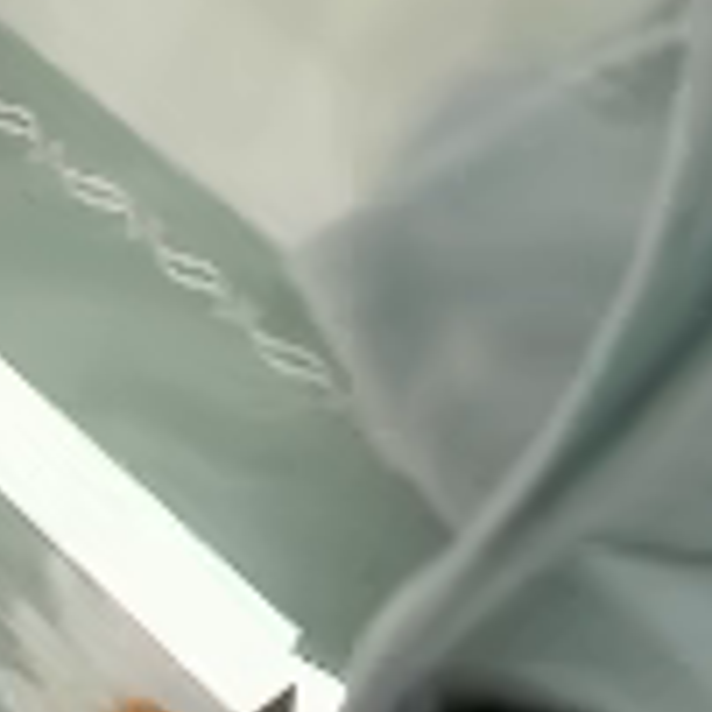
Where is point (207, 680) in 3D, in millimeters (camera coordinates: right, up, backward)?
(-37, -81, -402)

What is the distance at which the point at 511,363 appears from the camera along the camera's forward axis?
0.352 metres

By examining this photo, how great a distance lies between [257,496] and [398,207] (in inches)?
3.15

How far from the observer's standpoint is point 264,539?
0.391 meters

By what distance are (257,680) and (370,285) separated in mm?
102

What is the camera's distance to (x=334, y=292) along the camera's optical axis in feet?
1.238

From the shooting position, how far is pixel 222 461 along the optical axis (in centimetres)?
39.8

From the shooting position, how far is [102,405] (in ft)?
1.375

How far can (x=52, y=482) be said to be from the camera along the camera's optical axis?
17.03 inches

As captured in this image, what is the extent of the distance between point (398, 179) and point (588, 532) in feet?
0.295

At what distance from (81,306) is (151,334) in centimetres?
2.6

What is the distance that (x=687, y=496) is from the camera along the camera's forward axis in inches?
12.98

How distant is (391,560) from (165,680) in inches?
2.97

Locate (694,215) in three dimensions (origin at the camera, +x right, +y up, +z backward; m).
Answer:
(0.067, 0.028, -0.321)

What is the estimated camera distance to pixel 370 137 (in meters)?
0.366

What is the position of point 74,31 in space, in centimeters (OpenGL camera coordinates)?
(-7.3, 8.4, -42.1)

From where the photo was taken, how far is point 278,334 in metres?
0.386

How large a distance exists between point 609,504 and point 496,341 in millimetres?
44
